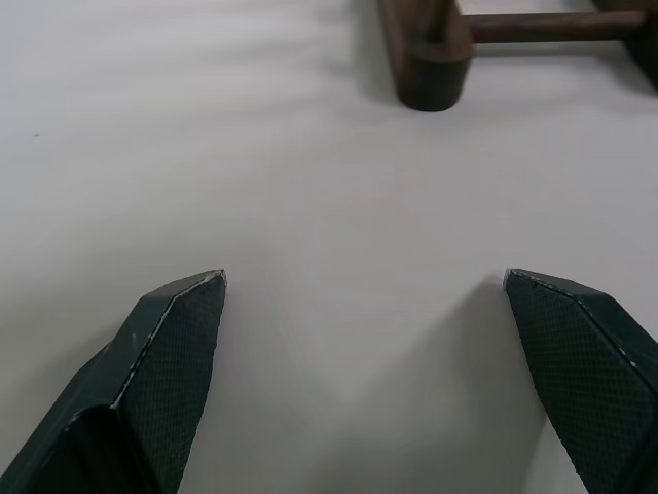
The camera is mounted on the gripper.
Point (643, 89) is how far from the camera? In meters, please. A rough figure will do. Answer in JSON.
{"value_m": 0.14}

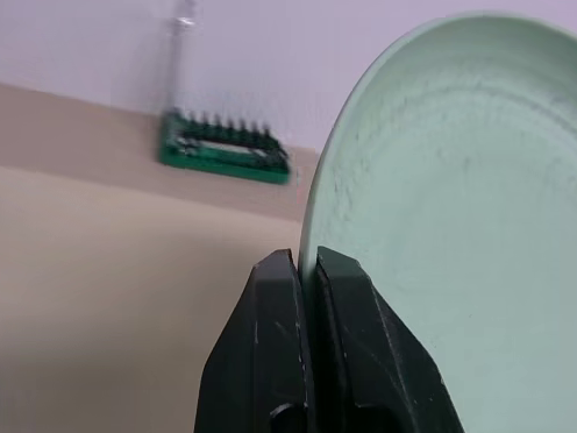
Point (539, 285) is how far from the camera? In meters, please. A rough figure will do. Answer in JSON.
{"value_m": 0.16}

